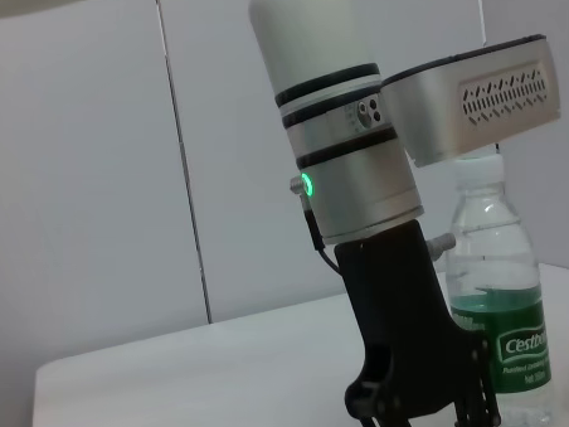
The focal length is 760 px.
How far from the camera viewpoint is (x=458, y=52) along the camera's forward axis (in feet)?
3.124

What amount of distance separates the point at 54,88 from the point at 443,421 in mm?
541

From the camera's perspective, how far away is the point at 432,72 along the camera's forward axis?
13.44 inches

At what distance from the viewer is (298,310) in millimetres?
885

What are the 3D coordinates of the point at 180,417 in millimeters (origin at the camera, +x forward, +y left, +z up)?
(609, 81, -159)

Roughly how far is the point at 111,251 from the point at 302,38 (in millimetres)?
533

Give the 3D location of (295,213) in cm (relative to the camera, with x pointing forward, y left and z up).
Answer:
(91.5, -1.3, 0.0)

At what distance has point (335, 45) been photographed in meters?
0.381

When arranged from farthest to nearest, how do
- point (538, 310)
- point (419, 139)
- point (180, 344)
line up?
point (180, 344) → point (538, 310) → point (419, 139)

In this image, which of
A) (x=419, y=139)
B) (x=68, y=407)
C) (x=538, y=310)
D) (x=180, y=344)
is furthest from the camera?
(x=180, y=344)

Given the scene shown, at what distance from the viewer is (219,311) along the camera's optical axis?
2.953ft

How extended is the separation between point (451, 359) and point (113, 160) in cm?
56.0

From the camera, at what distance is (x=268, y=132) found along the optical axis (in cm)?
90.0

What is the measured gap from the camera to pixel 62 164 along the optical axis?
0.837 meters

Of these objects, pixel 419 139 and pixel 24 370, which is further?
pixel 24 370

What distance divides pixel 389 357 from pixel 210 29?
1.912 feet

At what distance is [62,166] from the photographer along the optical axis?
83.7 centimetres

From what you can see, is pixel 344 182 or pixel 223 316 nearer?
pixel 344 182

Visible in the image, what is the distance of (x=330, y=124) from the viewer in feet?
1.243

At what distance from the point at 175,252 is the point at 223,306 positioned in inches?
3.40

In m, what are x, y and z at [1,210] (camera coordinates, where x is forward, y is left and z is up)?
(0.820, 0.297, 0.003)

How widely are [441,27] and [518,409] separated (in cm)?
58.6
